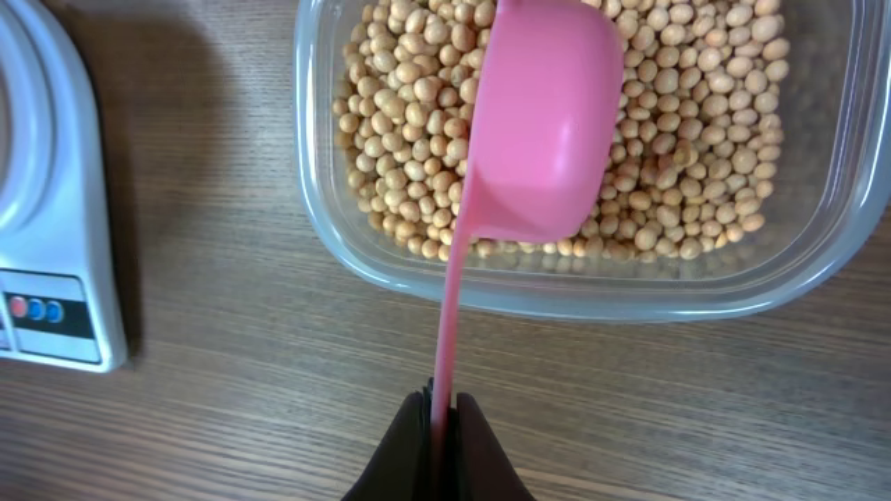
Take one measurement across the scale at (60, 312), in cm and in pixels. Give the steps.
Real size ≈ 19.0 cm
Opposite edges: (63, 29), (63, 366)
Apparent size = 366 - 29 = 337 px
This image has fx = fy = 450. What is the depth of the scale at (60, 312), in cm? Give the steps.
Distance from the camera = focal length × real size / apparent size = 450 × 19.0 / 337 = 25.4 cm
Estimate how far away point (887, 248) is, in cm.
16.8
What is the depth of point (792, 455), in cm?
18.7
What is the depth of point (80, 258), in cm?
24.3
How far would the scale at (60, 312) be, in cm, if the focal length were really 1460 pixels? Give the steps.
Distance from the camera = focal length × real size / apparent size = 1460 × 19.0 / 337 = 82.3 cm
